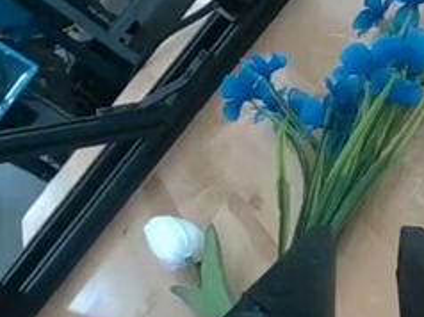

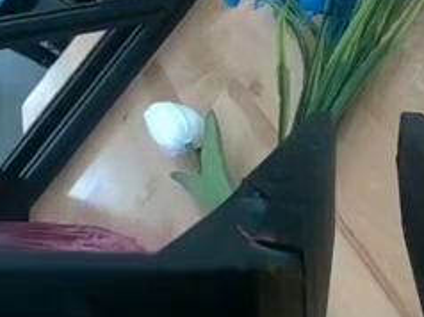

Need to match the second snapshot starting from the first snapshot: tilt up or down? Down.
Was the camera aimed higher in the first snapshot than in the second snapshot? Yes.
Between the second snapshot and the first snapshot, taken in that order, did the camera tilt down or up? Up.
